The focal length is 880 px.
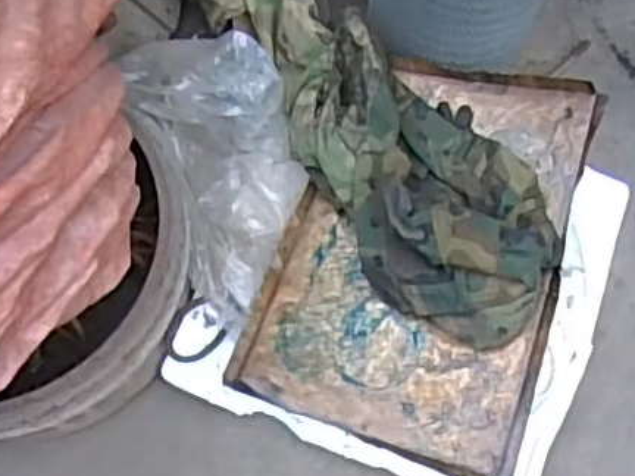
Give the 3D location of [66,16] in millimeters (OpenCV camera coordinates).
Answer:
(-231, -204, 819)

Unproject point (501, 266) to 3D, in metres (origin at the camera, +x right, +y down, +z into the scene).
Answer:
(0.227, 0.035, 1.075)

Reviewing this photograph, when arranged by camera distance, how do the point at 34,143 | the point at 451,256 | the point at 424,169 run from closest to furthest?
the point at 34,143 < the point at 451,256 < the point at 424,169

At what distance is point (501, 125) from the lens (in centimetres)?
124.6

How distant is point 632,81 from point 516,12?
13.78 inches

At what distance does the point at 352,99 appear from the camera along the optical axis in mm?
1248

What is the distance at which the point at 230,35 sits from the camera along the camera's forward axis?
1.28 metres

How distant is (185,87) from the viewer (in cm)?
124.4

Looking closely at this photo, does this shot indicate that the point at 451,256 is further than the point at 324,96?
No

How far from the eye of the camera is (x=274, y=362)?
118.4cm

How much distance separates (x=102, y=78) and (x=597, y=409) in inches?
32.36

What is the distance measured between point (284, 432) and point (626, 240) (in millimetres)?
598

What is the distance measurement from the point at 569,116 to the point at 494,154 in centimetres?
13.5

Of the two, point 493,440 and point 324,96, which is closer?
point 493,440

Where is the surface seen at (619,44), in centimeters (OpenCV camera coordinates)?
(51.5, -32.9, 146.9)

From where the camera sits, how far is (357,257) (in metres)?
1.23

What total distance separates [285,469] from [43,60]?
2.258 ft

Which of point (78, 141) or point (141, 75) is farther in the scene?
point (141, 75)

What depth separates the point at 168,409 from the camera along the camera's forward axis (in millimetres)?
1241

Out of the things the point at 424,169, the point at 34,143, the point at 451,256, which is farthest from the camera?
the point at 424,169

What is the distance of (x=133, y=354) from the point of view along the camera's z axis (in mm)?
1053

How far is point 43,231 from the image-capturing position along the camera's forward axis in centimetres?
78.3

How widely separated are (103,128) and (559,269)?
1.994 feet
